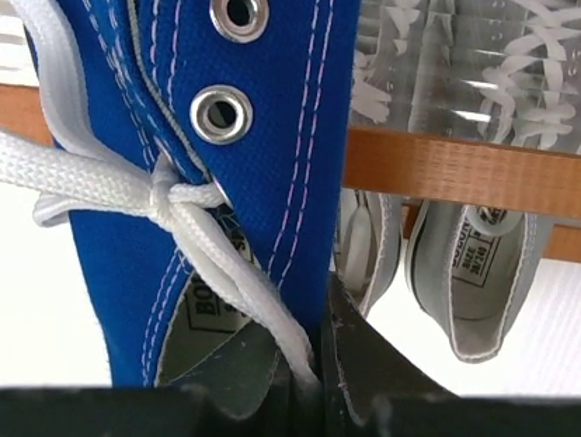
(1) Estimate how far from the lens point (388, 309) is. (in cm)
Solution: Approx. 34.4 centimetres.
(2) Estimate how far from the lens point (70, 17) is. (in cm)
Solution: Approx. 9.7 centimetres.
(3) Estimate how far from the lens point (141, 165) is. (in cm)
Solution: Approx. 10.3 centimetres.
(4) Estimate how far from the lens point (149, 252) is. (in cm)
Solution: Approx. 11.8 centimetres.
